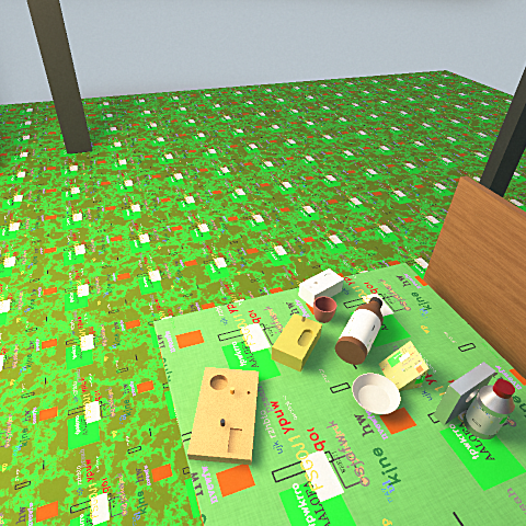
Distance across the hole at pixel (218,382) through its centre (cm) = 4
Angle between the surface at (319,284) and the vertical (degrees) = 90
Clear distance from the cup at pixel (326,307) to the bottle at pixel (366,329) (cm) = 4
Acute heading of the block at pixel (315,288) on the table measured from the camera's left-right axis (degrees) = 38
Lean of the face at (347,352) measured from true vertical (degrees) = 0
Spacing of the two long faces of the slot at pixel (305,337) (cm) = 2
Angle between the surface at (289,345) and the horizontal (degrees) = 0
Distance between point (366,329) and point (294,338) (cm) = 15
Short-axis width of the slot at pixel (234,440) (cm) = 2
